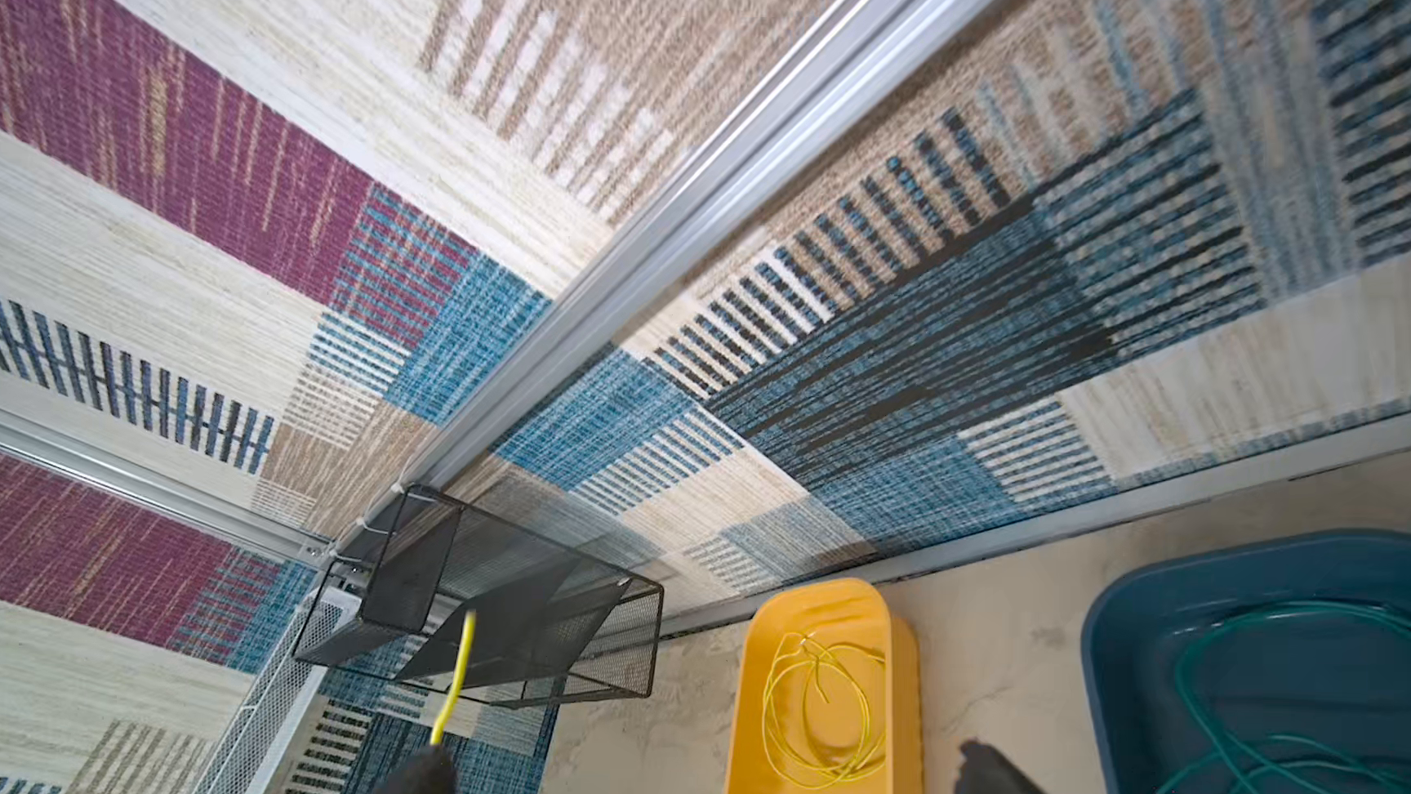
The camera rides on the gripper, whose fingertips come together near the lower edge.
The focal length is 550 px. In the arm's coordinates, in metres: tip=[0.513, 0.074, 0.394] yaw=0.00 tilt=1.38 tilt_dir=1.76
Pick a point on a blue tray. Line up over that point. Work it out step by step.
Blue tray: pixel (1332, 680)
Where the gripper would land: below the image
Offset right in the image ≈ 0.109 m
Offset up in the image ≈ 0.106 m
Image right, in the arm's axes = (cos(yaw), sin(yaw)) = (cos(0.00), sin(0.00)) = (1.000, 0.000)
Image up, in the arm's axes = (-sin(yaw), cos(yaw)) = (0.000, 1.000)
Move = offset right · image right + offset up · image up = 0.109 · (1.000, 0.000) + 0.106 · (0.000, 1.000) = (0.109, 0.106) m
New position = tip + move = (0.513, 0.074) + (0.109, 0.106) = (0.622, 0.180) m
Length of the move = √(0.109² + 0.106²) = 0.152 m
Already lined up (within 0.02 m)? 0.152 ≥ 0.02, so no
